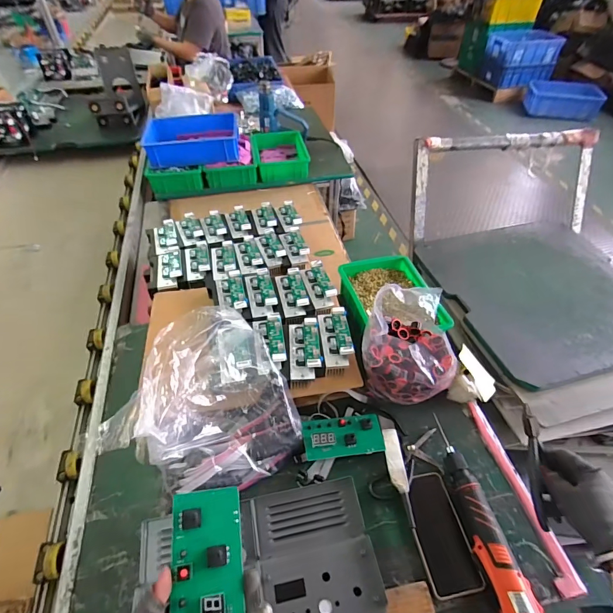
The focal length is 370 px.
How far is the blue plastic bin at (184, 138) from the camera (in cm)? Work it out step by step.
Edges: (141, 145), (239, 136)
True span ≈ 32.9 cm
Span in the image = sqrt((239 - 141)^2 + (145 - 136)^2) = 98 px
Distance from the camera = focal length * true span / span in the image = 370 * 32.9 / 98 = 124.2 cm
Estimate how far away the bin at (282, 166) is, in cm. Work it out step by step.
Edges: (252, 156), (310, 156)
True span ≈ 20.3 cm
Span in the image = 310 - 252 = 58 px
Distance from the camera = focal length * true span / span in the image = 370 * 20.3 / 58 = 129.5 cm
